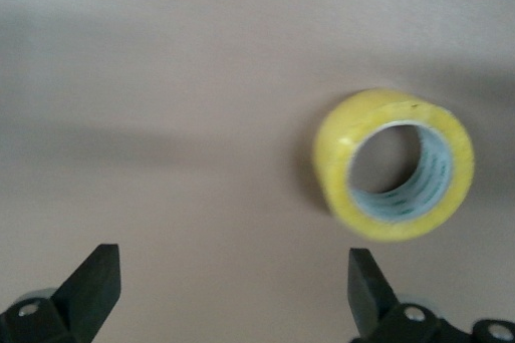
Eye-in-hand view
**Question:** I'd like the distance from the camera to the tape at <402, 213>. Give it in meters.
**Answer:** The depth is 0.29 m.

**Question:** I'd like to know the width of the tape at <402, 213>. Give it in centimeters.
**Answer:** Roughly 12 cm.

